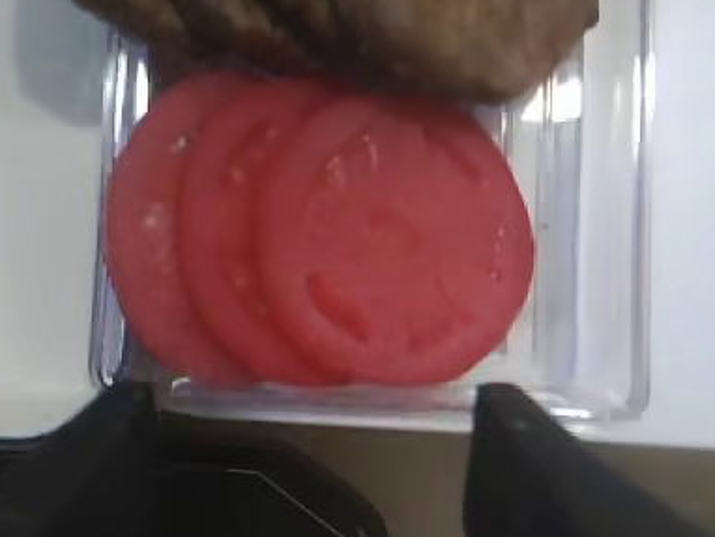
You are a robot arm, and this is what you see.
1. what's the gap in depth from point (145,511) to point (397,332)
11.9 cm
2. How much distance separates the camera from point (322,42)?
22.3 cm
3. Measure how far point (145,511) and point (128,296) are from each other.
10.6 cm
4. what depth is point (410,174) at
24.0 cm
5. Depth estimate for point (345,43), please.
22.1 cm
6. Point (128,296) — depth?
21.4 cm
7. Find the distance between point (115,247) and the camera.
21.4 cm
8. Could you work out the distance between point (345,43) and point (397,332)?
7.3 cm
